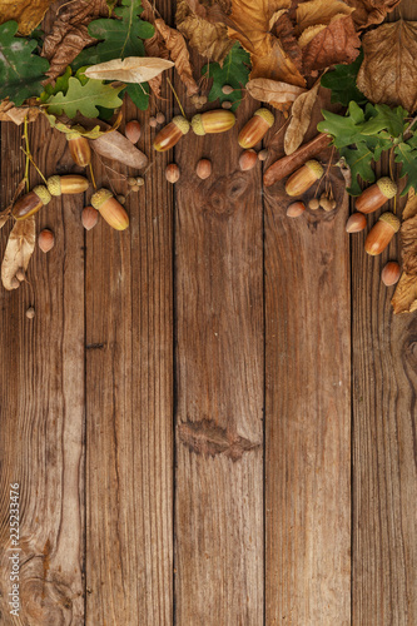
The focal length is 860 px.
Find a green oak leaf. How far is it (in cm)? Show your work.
Position in the image: (84, 99)
Opposite edges: (46, 104), (122, 88)
Apparent span = √((122 - 46)² + (104 - 88)²) = 78 px
Real span ≈ 5.9 cm
Distance = focal length × real span / apparent span = 860 × 5.9 / 78 = 65.1 cm
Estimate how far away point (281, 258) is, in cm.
67.9
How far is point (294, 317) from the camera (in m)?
0.678
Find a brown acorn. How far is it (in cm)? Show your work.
Position in the image: (381, 233)
Opposite edges: (368, 253), (393, 214)
Apparent span = √((393 - 368)² + (253 - 214)²) = 46 px
Real span ≈ 3.6 cm
Distance = focal length × real span / apparent span = 860 × 3.6 / 46 = 67.3 cm
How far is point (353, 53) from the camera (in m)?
0.638
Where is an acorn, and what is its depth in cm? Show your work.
Position in the image: (213, 122)
Opposite edges: (192, 125), (234, 118)
Apparent span = √((234 - 192)² + (125 - 118)²) = 43 px
Real span ≈ 3.4 cm
Distance = focal length × real span / apparent span = 860 × 3.4 / 43 = 68.0 cm
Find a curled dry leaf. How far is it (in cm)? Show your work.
Position in the image: (129, 69)
Opposite edges: (85, 73), (173, 64)
Apparent span = √((173 - 85)² + (73 - 64)²) = 88 px
Real span ≈ 6.7 cm
Distance = focal length × real span / apparent span = 860 × 6.7 / 88 = 65.5 cm
